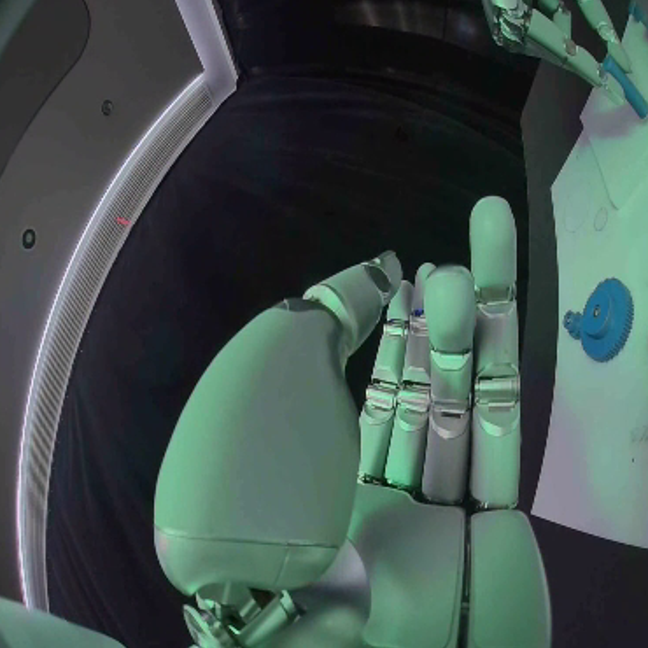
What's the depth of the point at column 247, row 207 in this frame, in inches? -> I'd estimate 31.6 in.
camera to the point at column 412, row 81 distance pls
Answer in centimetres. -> The camera is 80.5 cm from the point at column 412, row 81.
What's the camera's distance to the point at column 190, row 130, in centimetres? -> The point at column 190, row 130 sits about 111.4 cm away.
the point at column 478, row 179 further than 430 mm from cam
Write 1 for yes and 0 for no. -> 1
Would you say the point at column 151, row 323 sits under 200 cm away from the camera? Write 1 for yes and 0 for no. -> 1
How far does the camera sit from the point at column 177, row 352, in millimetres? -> Maybe 733 mm.
